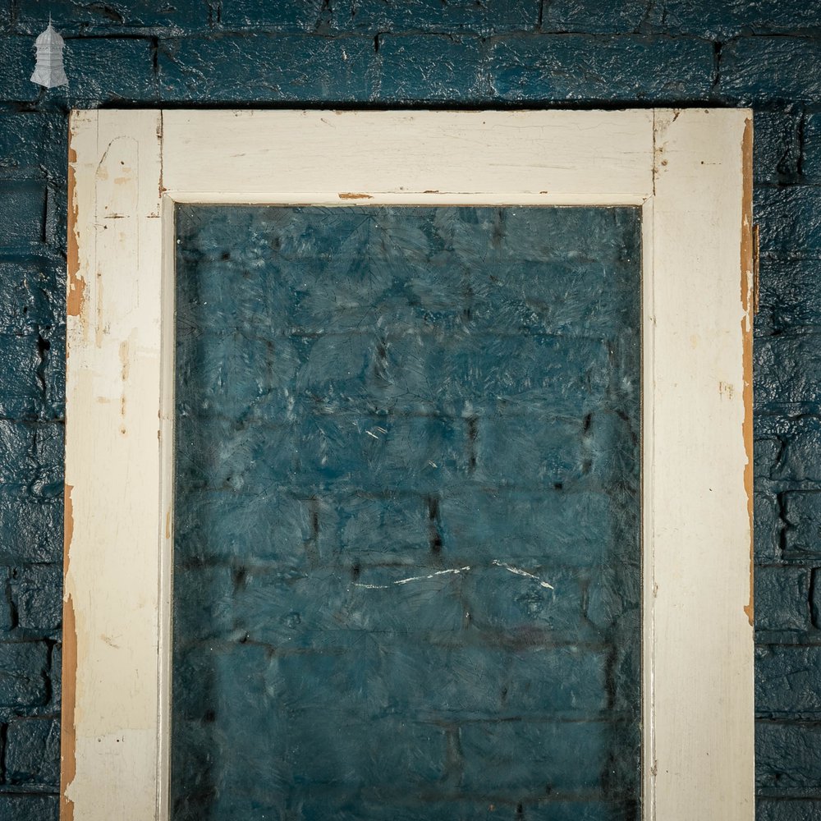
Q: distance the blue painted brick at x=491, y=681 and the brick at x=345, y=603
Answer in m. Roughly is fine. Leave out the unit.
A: 0.16
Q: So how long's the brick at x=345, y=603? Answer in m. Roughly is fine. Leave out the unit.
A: 0.22
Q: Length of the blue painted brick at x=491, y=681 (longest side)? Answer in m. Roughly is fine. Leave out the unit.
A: 0.22
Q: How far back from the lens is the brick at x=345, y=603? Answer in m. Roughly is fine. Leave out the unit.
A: 1.11
